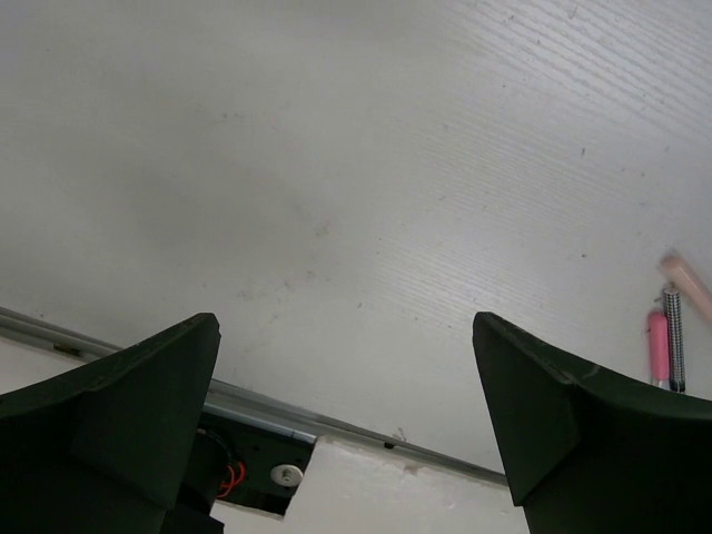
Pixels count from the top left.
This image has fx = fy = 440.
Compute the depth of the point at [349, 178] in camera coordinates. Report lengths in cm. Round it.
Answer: Around 29 centimetres.
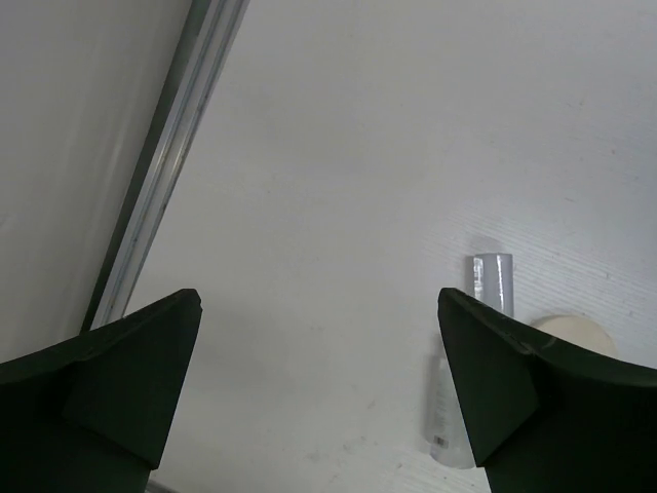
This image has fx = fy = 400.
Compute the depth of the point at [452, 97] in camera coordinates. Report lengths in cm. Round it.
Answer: Around 42 centimetres.
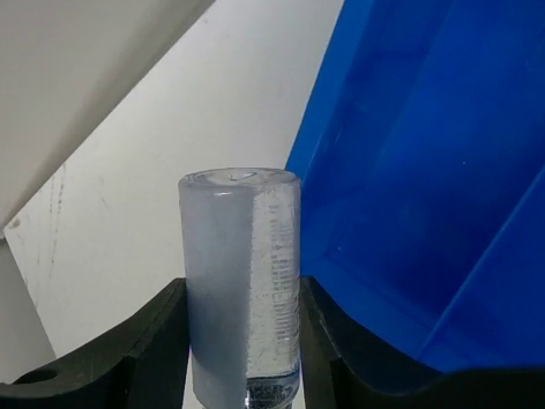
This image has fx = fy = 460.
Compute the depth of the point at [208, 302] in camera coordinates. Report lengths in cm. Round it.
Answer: Around 12 centimetres.
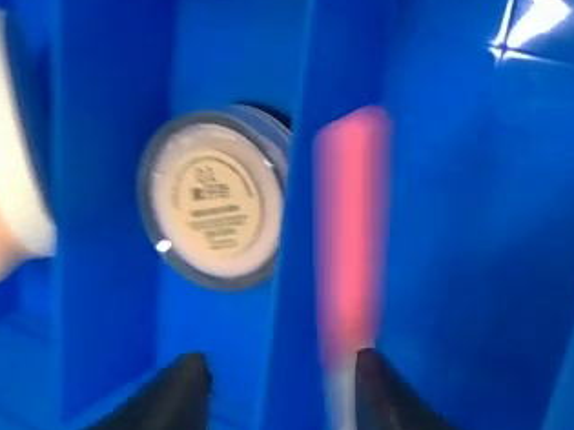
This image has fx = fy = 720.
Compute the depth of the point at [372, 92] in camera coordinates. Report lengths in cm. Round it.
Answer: Around 23 centimetres.
